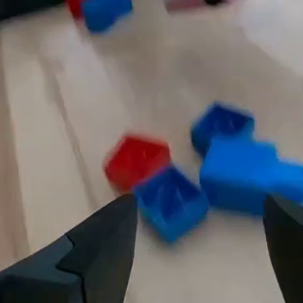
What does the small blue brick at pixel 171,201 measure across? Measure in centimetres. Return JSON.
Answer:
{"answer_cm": 3.4}
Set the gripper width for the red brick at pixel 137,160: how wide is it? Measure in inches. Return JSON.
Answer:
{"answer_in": 1.6}
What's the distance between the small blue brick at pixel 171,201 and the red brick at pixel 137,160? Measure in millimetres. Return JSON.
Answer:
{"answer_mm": 39}
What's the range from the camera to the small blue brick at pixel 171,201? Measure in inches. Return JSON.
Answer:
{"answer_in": 7.4}
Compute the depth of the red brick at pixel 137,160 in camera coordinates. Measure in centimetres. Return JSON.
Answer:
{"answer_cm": 21.2}
